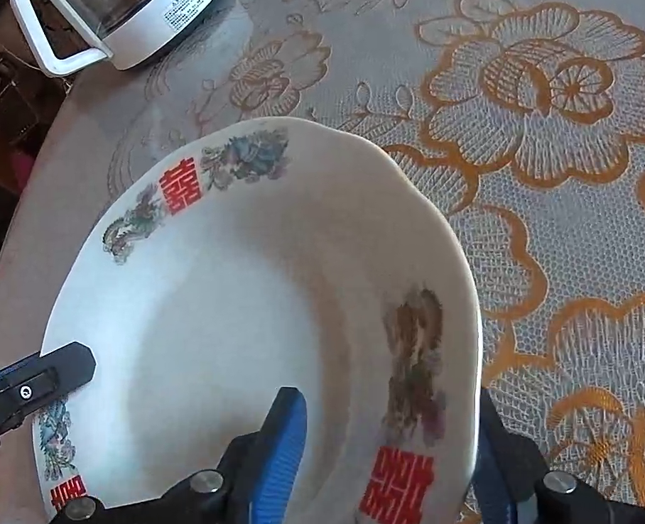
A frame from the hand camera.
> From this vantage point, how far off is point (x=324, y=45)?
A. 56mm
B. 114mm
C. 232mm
C.
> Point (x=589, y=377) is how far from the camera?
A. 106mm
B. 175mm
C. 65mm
A.
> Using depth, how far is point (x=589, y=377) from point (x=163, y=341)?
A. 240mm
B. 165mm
B.
